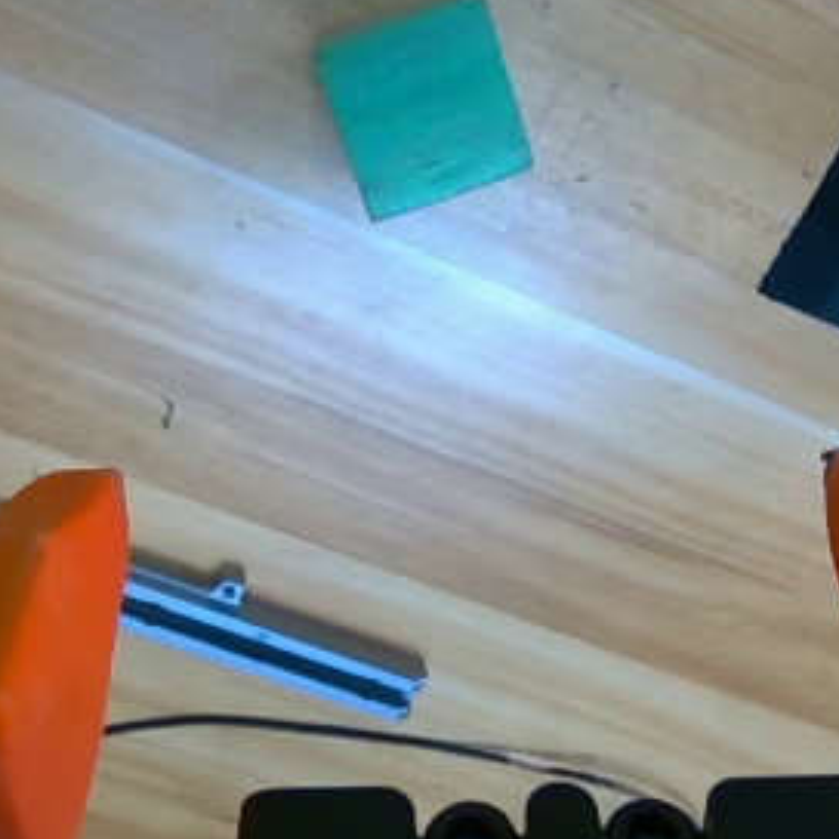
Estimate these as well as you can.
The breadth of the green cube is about 38 millimetres.
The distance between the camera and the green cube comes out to 269 millimetres.
